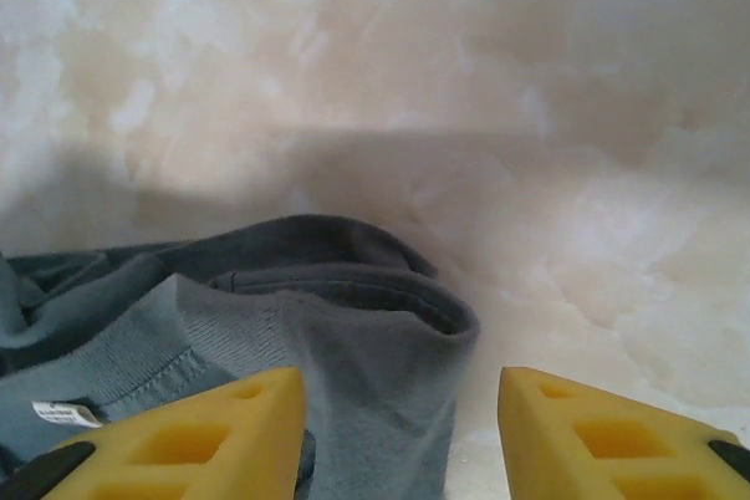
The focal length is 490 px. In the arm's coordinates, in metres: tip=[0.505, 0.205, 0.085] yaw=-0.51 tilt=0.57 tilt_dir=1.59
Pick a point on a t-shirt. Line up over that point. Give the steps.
T-shirt: pixel (350, 338)
Where the gripper would land: (430, 360)
Offset right in the image ≈ -0.018 m
Offset up in the image ≈ 0.005 m
Image right, in the arm's axes = (cos(yaw), sin(yaw)) = (cos(-0.51), sin(-0.51)) = (0.873, -0.488)
Image up, in the arm's axes = (-sin(yaw), cos(yaw)) = (0.488, 0.873)
Move = offset right × image right + offset up × image up = -0.018 × (0.873, -0.488) + 0.005 × (0.488, 0.873) = (-0.013, 0.013) m
Goal = tip + move = (0.505, 0.205) + (-0.013, 0.013) = (0.492, 0.218) m
Length of the move = √((-0.013)² + 0.013²) = 0.018 m
Lined up before the move (within 0.02 m)? 0.018 < 0.02, so yes
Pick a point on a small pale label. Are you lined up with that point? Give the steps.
Small pale label: pixel (66, 413)
Where the gripper would land: (430, 360)
Offset right in the image ≈ -0.120 m
Offset up in the image ≈ -0.028 m
Image right, in the arm's axes = (cos(yaw), sin(yaw)) = (cos(-0.51), sin(-0.51)) = (0.873, -0.488)
Image up, in the arm's axes = (-sin(yaw), cos(yaw)) = (0.488, 0.873)
Move = offset right × image right + offset up × image up = -0.120 × (0.873, -0.488) + (-0.028) × (0.488, 0.873) = (-0.118, 0.034) m
Goal = tip + move = (0.505, 0.205) + (-0.118, 0.034) = (0.387, 0.239) m
Length of the move = √((-0.118)² + 0.034²) = 0.123 m
Lined up (within 0.02 m)? 0.123 ≥ 0.02, so no
